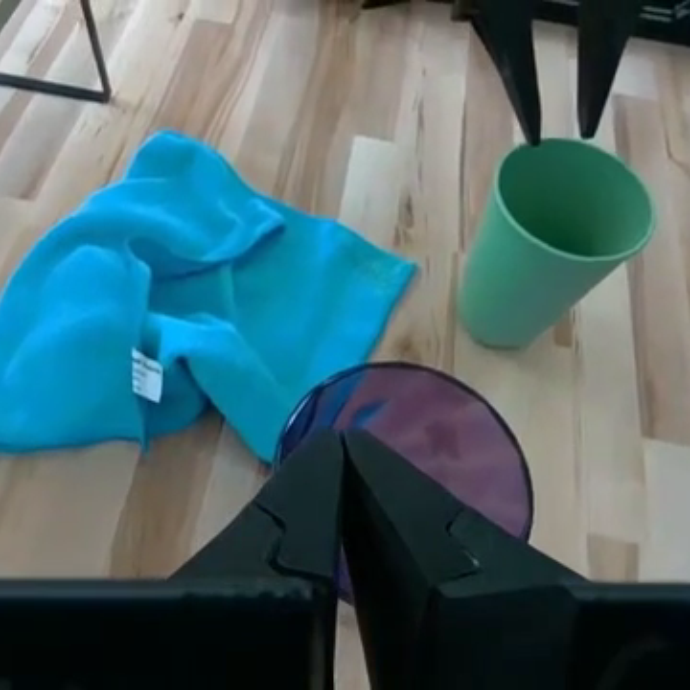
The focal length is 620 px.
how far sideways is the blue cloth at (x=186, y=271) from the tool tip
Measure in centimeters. 8.0 cm left.
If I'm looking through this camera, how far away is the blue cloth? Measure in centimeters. 40.8 cm.
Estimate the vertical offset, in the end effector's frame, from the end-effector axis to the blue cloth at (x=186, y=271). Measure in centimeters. 3.5 cm down.
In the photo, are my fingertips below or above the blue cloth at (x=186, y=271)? Below.
